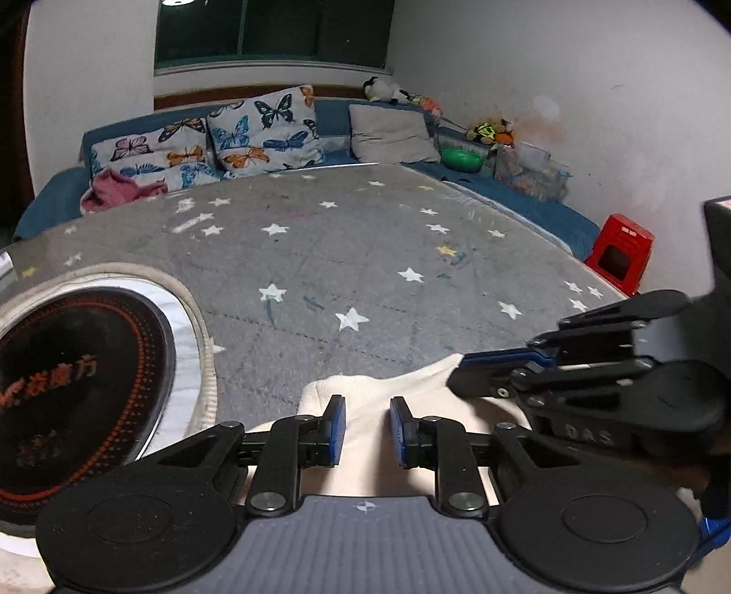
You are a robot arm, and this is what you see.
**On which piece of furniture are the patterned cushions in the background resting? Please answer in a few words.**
On the blue sofa

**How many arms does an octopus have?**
An octopus has eight arms.

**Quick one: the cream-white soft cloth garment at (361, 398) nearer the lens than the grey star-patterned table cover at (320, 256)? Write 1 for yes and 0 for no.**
1

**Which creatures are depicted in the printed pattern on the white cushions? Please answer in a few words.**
Colourful butterflies

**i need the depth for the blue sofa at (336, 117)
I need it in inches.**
69.2 inches

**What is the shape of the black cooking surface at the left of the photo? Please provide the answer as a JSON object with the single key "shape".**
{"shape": "round"}

